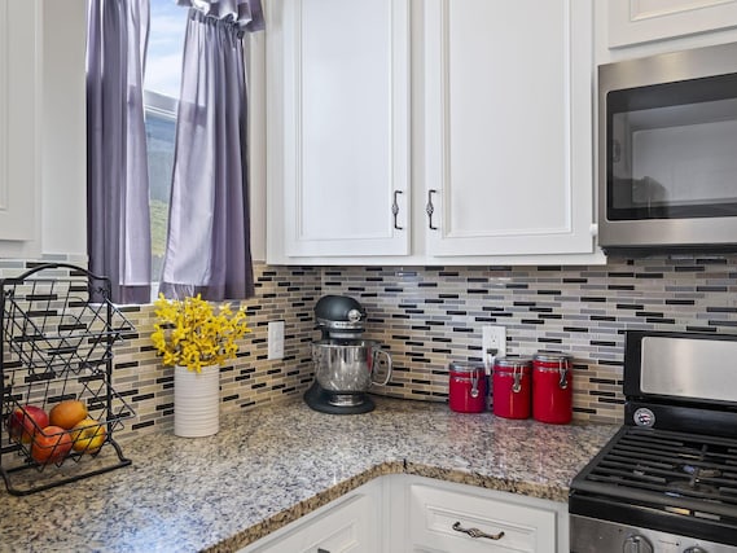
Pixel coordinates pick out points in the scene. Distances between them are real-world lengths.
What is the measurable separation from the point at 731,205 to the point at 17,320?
1565 mm

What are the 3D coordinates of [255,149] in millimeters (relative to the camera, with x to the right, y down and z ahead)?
(-370, -417, 2058)

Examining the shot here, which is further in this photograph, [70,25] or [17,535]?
[70,25]

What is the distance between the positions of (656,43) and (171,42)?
1.32 meters

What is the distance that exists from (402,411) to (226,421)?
55cm

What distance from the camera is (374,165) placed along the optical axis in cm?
187

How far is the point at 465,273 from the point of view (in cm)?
208

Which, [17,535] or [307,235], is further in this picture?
[307,235]

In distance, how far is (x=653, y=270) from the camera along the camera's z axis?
5.84 feet

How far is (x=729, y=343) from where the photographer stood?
1.54 meters

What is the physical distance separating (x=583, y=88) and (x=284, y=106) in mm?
947

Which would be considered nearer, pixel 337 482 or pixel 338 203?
pixel 337 482

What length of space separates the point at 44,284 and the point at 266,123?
942 millimetres

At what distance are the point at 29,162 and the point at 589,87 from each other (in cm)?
125

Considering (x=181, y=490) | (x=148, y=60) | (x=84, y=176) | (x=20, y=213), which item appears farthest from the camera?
(x=148, y=60)

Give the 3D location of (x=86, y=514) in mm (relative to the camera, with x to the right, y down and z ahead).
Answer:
(-511, 431, 1131)

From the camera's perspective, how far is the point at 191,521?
3.62 feet

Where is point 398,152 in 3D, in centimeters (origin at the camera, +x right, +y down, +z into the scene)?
(9, -36, 183)

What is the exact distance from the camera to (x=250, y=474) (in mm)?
1359

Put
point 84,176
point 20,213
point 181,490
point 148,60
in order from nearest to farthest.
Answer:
point 20,213 < point 181,490 < point 84,176 < point 148,60

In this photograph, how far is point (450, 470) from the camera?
142 cm

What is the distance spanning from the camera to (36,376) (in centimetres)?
141

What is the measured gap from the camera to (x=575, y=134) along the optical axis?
157 centimetres
